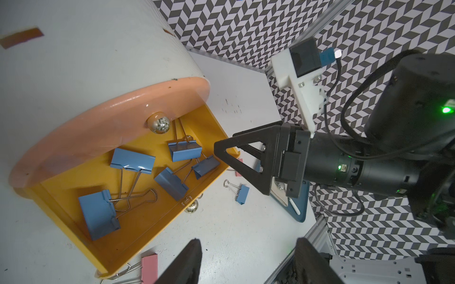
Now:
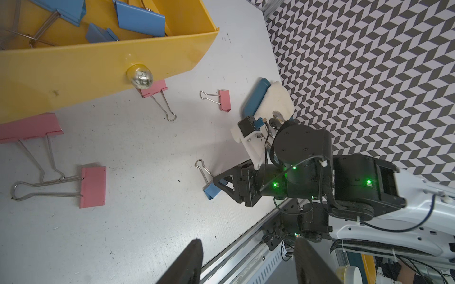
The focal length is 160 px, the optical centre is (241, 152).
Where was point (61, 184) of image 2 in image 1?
[128, 273]
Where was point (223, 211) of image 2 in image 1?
[243, 271]
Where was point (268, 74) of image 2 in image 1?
hidden
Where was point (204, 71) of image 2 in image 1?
hidden
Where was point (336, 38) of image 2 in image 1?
[332, 96]
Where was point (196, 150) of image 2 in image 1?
[219, 219]
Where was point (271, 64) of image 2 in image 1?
[276, 117]
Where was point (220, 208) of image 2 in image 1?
[241, 269]
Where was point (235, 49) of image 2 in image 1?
[244, 116]
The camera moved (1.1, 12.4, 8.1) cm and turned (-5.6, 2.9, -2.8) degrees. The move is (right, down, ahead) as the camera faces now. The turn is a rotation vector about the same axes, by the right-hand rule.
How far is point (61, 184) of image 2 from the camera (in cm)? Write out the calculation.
Same point in image 1: (128, 273)
Lens distortion: small, but non-square pixels can throw off triangulation
Depth ≈ 20.9 cm
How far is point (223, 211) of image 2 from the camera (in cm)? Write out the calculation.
Same point in image 1: (243, 271)
Lens distortion: small, but non-square pixels can throw off triangulation
Depth ≈ 36.9 cm
